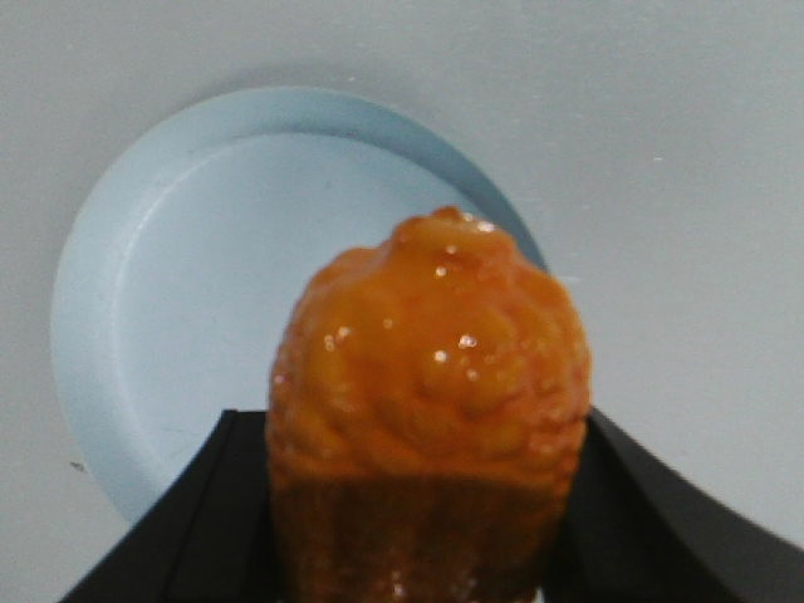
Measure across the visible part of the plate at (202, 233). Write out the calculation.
True size ≈ 16.1 cm
Opposite edges: (56, 379), (440, 137)
Size in the image = √((440 − 56)² + (379 − 137)²) = 454 px
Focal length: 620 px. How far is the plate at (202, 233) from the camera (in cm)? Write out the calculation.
Depth = focal length × true size / size in the image = 620 × 16.1 / 454 = 22.0 cm
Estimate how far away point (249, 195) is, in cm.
22.1
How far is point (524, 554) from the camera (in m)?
0.086
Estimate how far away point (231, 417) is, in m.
0.103
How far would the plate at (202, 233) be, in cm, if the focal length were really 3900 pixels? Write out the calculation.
Depth = focal length × true size / size in the image = 3900 × 16.1 / 454 = 138.3 cm
